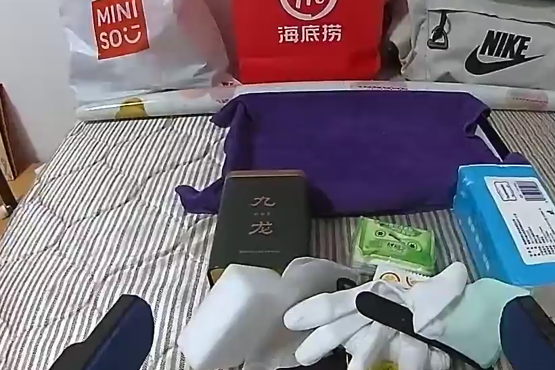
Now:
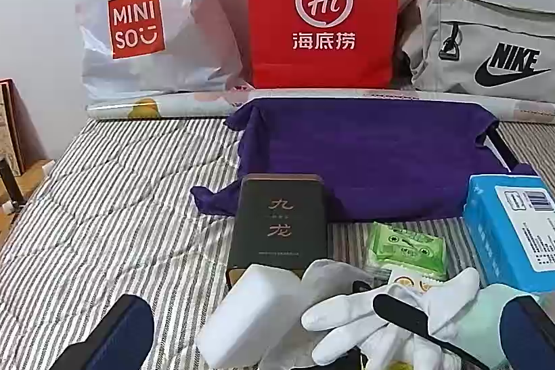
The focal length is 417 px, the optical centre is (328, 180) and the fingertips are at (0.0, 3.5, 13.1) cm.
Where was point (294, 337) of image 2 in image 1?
[277, 337]
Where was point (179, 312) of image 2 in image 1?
[164, 313]
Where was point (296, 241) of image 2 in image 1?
[278, 239]
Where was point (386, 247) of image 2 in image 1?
[372, 241]
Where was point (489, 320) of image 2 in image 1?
[478, 316]
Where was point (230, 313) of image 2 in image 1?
[211, 313]
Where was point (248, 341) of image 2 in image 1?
[230, 341]
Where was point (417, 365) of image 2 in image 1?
[403, 363]
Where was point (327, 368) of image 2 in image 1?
[312, 367]
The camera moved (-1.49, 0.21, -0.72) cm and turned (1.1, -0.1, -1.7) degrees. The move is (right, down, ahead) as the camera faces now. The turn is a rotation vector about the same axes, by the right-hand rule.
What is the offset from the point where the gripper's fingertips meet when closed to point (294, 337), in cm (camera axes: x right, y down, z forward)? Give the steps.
Match in image 1: (277, 337)
Lens distortion: too large to triangulate
Depth by eye ≈ 29.2 cm
Right of the camera ≈ -2.5 cm
Down from the camera ≈ 11.6 cm
From the fingertips = (right, down, depth) - fingertips = (-2.5, 11.6, 29.2) - (0.0, 3.5, 13.1) = (-2.5, 8.1, 16.1) cm
Between the fingers? no
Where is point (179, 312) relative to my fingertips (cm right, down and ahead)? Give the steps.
Match in image 1: (164, 313)
Lens distortion: too large to triangulate
Depth by eye ≈ 33.3 cm
Right of the camera ≈ -13.0 cm
Down from the camera ≈ 11.5 cm
From the fingertips = (right, down, depth) - fingertips = (-13.0, 11.5, 33.3) - (0.0, 3.5, 13.1) = (-13.0, 8.0, 20.2) cm
Between the fingers? no
